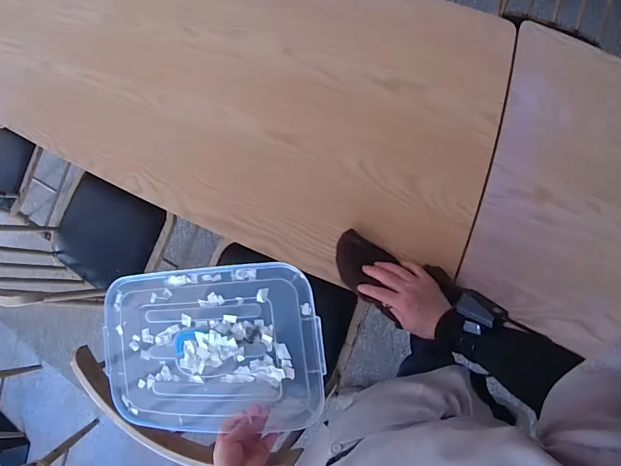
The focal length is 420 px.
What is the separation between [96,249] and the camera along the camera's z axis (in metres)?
1.124

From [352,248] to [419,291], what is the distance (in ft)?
0.452

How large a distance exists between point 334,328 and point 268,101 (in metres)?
0.540

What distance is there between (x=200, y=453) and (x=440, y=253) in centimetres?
52.7

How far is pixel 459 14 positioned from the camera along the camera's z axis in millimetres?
747

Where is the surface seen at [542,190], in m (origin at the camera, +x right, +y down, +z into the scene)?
(0.416, -0.061, 0.657)

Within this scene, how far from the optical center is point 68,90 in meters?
0.874

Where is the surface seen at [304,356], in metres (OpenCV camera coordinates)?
(-0.006, 0.177, 0.576)

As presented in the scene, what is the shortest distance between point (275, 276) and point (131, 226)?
2.228ft

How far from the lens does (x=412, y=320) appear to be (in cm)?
61.1

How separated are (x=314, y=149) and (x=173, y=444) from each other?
0.576 metres

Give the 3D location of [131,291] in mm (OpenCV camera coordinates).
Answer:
(-294, 105, 643)

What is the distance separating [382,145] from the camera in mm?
714

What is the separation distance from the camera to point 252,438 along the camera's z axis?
0.567 meters

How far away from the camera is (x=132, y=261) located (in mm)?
1094

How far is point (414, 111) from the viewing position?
71.8cm

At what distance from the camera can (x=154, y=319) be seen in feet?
2.057
